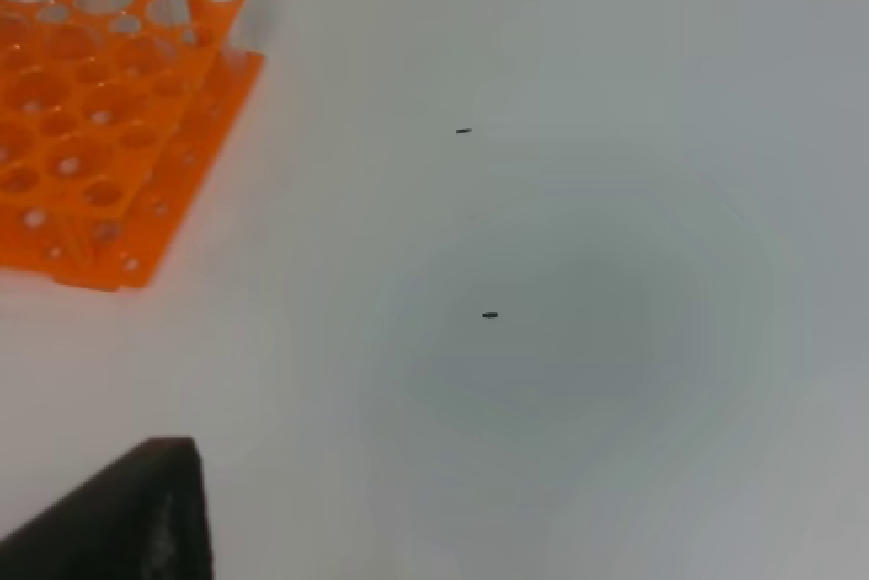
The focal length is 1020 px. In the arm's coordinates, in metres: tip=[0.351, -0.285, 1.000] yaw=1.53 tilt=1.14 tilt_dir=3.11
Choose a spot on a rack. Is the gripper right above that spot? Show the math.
Rack: at (101, 127)
Going straight down, the gripper lands: below the picture
Error right in the picture ≈ -0.187 m
Error up in the picture ≈ 0.289 m
Picture right, in the arm's axes = (cos(yaw), sin(yaw)) = (cos(1.53), sin(1.53)) = (0.041, 0.999)
Picture up, in the arm's axes = (-sin(yaw), cos(yaw)) = (-0.999, 0.041)
Move = error right · picture right + error up · picture up = -0.187 · (0.041, 0.999) + 0.289 · (-0.999, 0.041) = (-0.296, -0.175) m
Target = tip + move = (0.351, -0.285) + (-0.296, -0.175) = (0.055, -0.460) m
Distance to move = √((-0.296)² + (-0.175)²) = 0.344 m
Lined up (within 0.02 m)? 0.344 ≥ 0.02, so no
